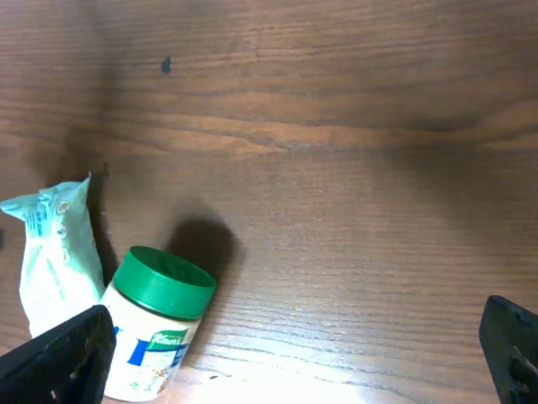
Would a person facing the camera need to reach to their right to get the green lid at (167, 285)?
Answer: yes
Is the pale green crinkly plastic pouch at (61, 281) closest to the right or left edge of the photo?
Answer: left
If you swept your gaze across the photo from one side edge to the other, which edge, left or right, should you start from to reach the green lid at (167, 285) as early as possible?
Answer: left
